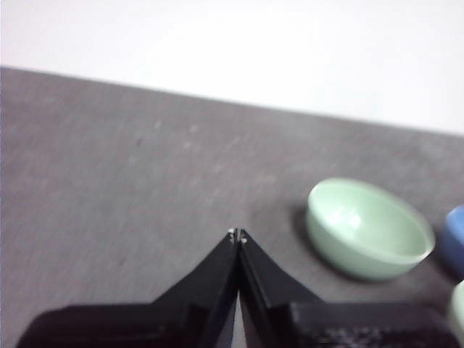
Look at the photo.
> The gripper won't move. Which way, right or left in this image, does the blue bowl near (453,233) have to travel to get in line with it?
left
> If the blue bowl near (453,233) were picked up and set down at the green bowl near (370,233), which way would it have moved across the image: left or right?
left
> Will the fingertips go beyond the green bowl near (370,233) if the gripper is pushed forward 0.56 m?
yes
